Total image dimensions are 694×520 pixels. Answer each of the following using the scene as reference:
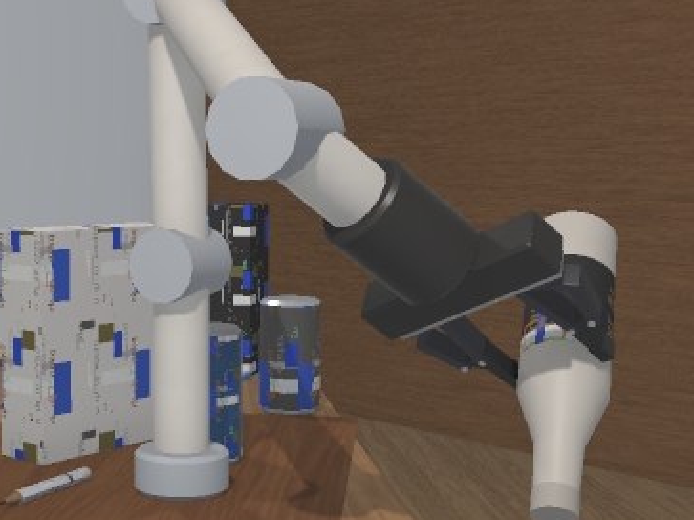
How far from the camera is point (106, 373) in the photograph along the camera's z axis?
1.094m

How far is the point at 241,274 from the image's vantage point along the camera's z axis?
1512 mm

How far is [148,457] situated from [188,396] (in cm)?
5.9

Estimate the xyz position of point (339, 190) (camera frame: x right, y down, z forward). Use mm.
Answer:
(-5, -41, 712)

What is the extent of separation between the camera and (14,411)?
3.465ft

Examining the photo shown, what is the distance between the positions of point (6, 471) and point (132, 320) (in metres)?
0.190

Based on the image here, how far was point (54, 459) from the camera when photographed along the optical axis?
1.047m

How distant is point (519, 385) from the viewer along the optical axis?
829 mm

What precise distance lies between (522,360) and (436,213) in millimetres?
151

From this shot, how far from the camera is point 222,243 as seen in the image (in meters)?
0.973

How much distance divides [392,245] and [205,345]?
0.280m

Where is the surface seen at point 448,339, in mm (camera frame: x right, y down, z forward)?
(70, 55, 850)

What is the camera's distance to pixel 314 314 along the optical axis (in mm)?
1288

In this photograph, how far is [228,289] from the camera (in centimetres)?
151.8
